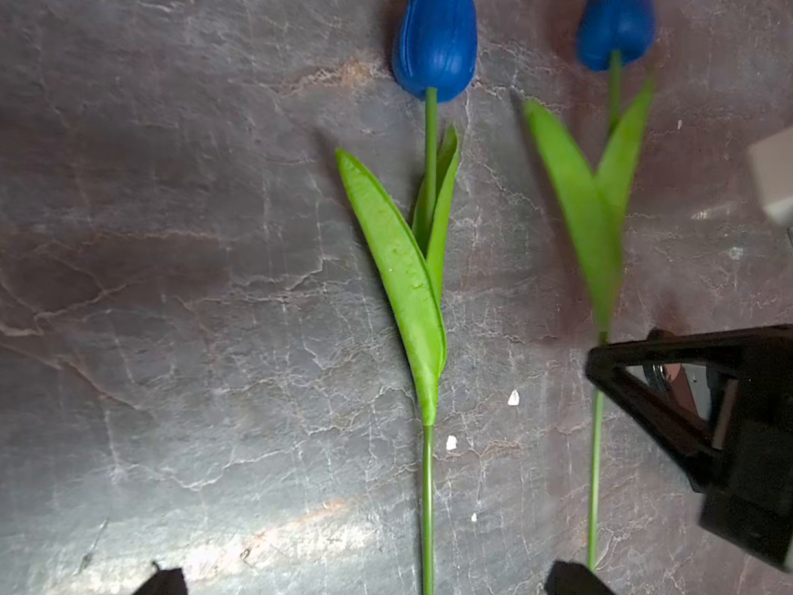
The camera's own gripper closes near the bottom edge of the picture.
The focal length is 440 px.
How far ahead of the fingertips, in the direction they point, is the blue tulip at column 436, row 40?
13.5 cm
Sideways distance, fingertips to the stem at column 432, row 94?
right: 2.6 cm
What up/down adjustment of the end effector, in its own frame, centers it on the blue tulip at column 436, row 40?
up: 10.9 cm
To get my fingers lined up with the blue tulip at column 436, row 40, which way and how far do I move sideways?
right: 2.6 cm
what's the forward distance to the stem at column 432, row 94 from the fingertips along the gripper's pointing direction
14.0 cm
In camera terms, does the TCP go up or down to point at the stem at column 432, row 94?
up
